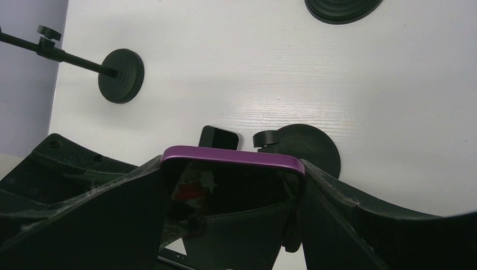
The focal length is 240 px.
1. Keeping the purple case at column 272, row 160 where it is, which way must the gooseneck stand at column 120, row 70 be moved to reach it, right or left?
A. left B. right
B
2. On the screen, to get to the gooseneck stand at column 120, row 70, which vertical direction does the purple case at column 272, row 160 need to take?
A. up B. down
A
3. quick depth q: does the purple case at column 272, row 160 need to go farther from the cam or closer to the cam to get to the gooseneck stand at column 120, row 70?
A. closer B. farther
B
